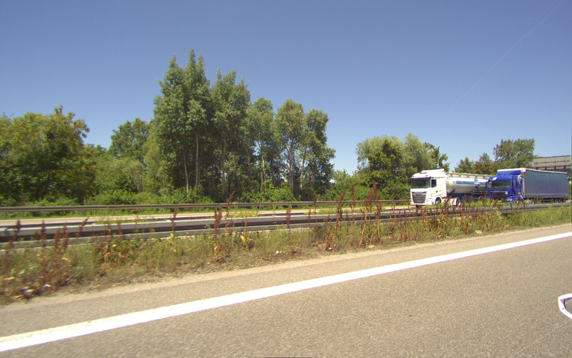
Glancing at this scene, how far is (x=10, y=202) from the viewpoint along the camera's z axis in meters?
21.5

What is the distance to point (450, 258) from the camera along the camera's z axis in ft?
19.8

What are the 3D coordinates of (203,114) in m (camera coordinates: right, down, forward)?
(-7.59, -5.72, 26.10)

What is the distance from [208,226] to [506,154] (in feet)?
272

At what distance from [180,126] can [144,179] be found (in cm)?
2550

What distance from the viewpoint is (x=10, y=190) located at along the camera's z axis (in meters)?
21.5

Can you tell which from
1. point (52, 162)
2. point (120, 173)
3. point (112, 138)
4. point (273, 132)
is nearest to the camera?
point (52, 162)

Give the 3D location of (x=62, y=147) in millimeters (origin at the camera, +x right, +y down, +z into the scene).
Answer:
(-17965, -2565, 23296)

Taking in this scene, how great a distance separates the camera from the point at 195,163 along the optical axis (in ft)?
93.8

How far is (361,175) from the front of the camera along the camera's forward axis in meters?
44.9

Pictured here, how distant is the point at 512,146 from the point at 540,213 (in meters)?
64.0

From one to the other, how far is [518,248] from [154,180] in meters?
43.0

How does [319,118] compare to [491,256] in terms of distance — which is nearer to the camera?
[491,256]

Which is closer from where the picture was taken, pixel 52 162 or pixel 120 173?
pixel 52 162

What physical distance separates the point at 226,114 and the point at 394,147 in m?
25.9

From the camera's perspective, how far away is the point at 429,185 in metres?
31.7

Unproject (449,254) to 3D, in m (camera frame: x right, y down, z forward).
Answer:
(3.56, 1.54, 6.47)

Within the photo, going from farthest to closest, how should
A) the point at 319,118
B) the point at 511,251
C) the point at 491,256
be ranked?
the point at 319,118 > the point at 511,251 > the point at 491,256

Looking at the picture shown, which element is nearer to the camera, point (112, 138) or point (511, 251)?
point (511, 251)

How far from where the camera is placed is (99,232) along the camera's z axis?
5135mm

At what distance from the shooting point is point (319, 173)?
39791 mm

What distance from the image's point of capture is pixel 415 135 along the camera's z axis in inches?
1764

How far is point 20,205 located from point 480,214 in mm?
26310
